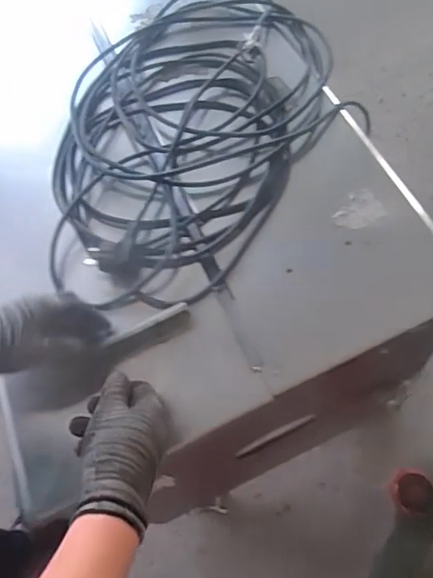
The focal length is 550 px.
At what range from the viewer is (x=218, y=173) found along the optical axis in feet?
2.35

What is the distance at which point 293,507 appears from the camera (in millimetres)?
1276

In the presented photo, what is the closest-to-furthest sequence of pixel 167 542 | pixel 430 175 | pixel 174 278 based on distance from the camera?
1. pixel 174 278
2. pixel 167 542
3. pixel 430 175

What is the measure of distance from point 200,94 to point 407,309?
41.9 centimetres

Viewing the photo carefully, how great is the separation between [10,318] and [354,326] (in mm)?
373

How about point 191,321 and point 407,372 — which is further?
point 407,372

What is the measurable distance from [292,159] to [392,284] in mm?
225

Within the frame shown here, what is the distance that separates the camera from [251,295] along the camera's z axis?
0.68 metres

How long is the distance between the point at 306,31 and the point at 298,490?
0.95 meters

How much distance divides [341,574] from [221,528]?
25.4 cm

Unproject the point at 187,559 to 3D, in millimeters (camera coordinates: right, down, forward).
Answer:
(-59, 539, 1248)

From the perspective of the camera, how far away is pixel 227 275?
683mm

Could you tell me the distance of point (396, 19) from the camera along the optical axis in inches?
70.46

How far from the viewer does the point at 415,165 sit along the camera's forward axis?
4.966 feet

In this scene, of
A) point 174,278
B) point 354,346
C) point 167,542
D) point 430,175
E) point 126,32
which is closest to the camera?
point 354,346

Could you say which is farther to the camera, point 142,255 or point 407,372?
point 407,372

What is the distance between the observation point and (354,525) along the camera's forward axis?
4.114 ft

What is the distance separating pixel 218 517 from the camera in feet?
4.16

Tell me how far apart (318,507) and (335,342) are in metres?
0.75

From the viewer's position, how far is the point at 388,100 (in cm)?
160.9

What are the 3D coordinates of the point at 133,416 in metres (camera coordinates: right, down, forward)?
(-0.076, 0.114, 0.542)

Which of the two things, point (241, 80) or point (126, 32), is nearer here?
point (241, 80)

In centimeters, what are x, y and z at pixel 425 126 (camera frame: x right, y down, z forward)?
(61.6, -47.6, 157.3)
